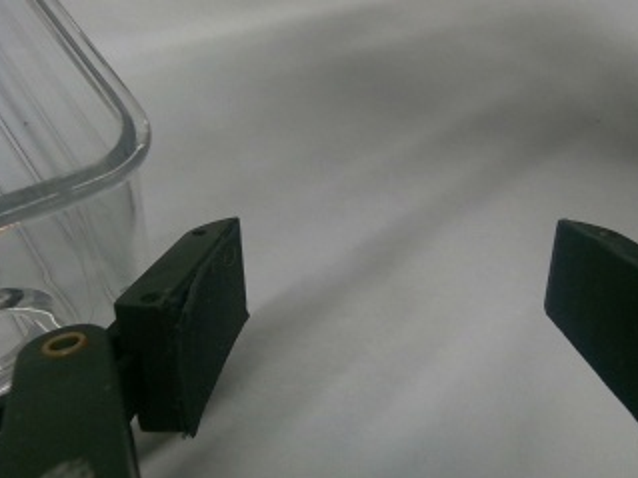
Operator: delta depth the bare white bench at (407, 159) vs the spot at pixel (467, 379)?
Robot: 4.2 cm
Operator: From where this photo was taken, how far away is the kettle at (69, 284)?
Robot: not found
Operator: What's the z-distance of the tray from the camera?
Robot: 13.9 cm
